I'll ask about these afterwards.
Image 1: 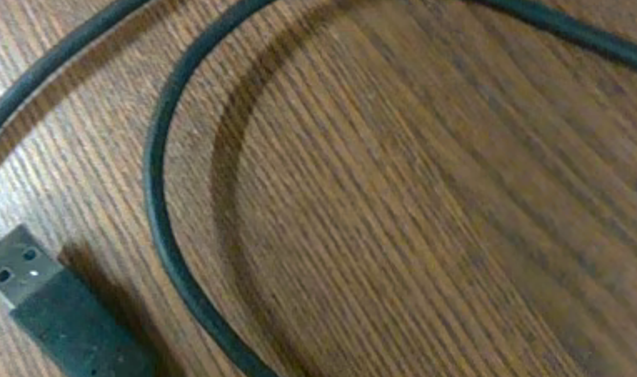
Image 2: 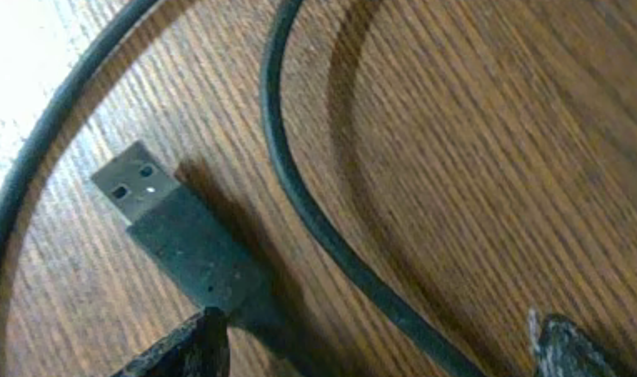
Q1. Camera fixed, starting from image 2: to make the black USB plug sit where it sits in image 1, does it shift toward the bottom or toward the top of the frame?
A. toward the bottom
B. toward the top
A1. A

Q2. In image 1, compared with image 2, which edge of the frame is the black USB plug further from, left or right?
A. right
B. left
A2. A

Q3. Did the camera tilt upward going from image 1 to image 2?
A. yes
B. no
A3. B

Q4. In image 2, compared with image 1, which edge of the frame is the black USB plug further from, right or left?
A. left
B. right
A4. A

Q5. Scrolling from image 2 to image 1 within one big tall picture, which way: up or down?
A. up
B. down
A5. A

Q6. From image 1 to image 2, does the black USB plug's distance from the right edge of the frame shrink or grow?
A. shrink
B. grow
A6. A

